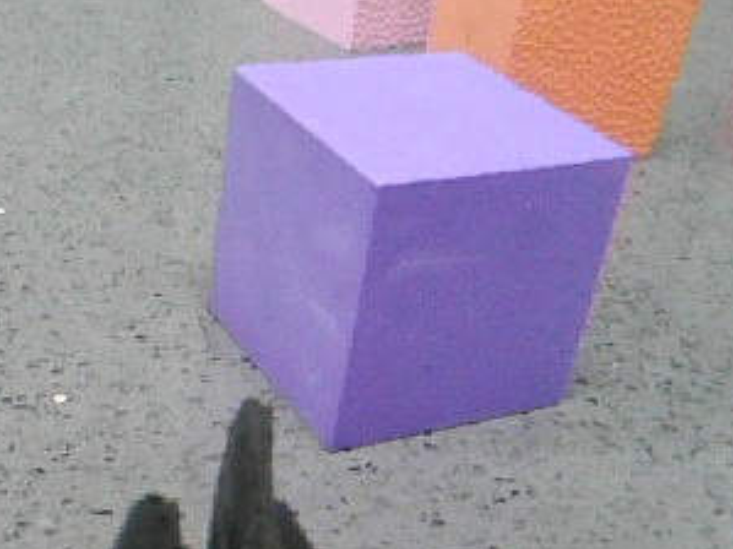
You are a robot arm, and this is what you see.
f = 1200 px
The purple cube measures 8.2 centimetres across.
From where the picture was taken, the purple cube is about 22.0 centimetres away.
